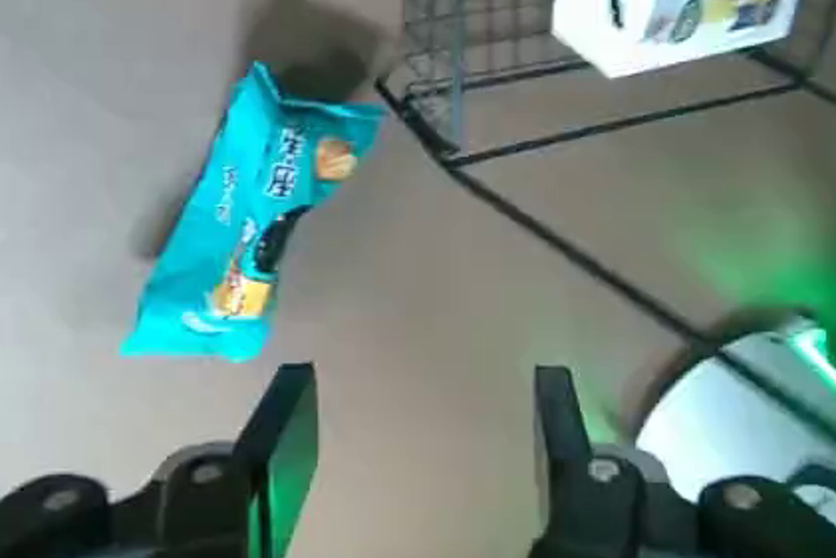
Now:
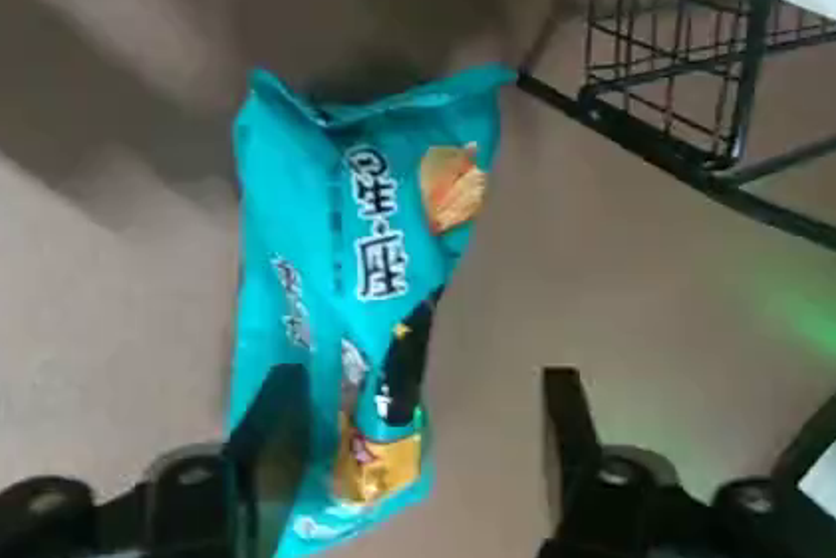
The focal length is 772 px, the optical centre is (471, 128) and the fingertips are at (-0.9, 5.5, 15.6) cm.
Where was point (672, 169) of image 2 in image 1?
[433, 153]
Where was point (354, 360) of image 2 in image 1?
[249, 229]
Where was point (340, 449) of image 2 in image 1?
[224, 280]
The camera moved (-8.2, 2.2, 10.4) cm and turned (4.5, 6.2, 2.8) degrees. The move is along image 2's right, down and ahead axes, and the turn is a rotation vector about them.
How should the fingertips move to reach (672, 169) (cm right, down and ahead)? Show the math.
Same point in image 1: (433, 153)
Lens distortion: small
Without the rotation = (433, 153) rotated by (-4.5, -6.2, -2.8) degrees = (351, 219)
Parallax in x = 351 - 672 = -321 px
Pixels from centre = 351 - 471 = -120 px
Depth = (focal length * move right - pixels from centre * move ahead) / parallax = (772 * (-8.2) - (-120) * 10.4) / (-321) = (-6330.4 - (-1248)) / (-321) = -5082.4 / (-321) = 15.8 cm
Right of the camera = (x - centre x) * depth / focal length = (672 - 471) * 15.8 / 772 = 4.1 cm
Down from the camera = (y - centre y) * depth / focal length = (169 - 128) * 15.8 / 772 = 0.8 cm
Offset = (right, down, depth) - fingertips = (4.1, 0.8, 15.8) - (-0.9, 5.5, 15.6) = (5.0, -4.7, 0.2) cm
Between the fingers? no
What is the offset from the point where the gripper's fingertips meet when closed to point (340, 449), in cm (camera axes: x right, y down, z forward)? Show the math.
Same point in image 1: (224, 280)
Lens distortion: small
Without the rotation = (224, 280) rotated by (-4.5, -6.2, -2.8) degrees = (132, 367)
Parallax in x = 132 - 340 = -208 px
Pixels from centre = 132 - 471 = -339 px
Depth = (focal length * move right - pixels from centre * move ahead) / parallax = (772 * (-8.2) - (-339) * 10.4) / (-208) = (-6330.4 - (-3525.6)) / (-208) = -2804.8 / (-208) = 13.5 cm
Right of the camera = (x - centre x) * depth / focal length = (340 - 471) * 13.5 / 772 = -2.3 cm
Down from the camera = (y - centre y) * depth / focal length = (449 - 128) * 13.5 / 772 = 5.6 cm
Offset = (right, down, depth) - fingertips = (-2.3, 5.6, 13.5) - (-0.9, 5.5, 15.6) = (-1.4, 0.1, -2.1) cm
Between the fingers? yes
